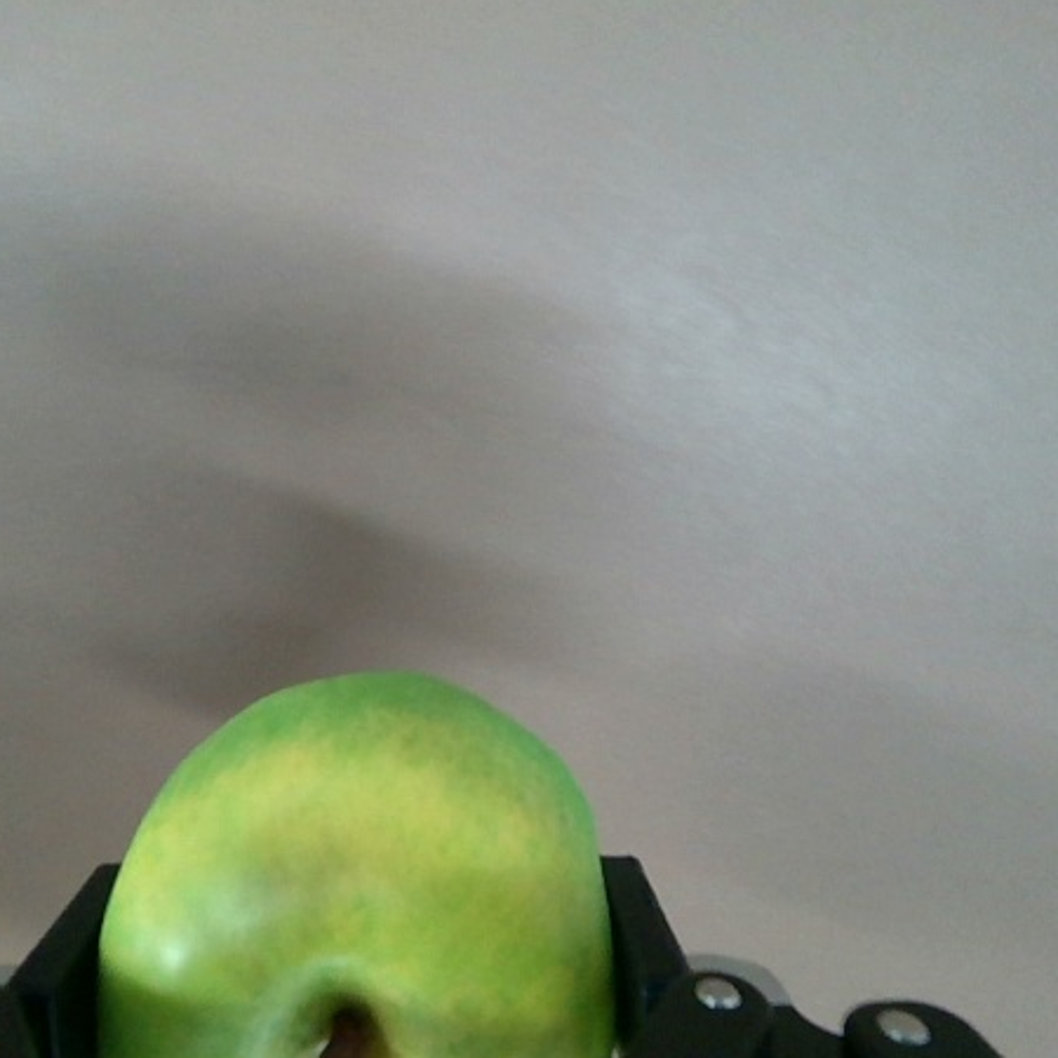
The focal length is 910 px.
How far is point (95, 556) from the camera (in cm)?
30.1
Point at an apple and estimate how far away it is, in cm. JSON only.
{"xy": [358, 922], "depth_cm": 11.4}
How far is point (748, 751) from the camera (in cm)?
29.1
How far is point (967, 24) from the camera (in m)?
0.236
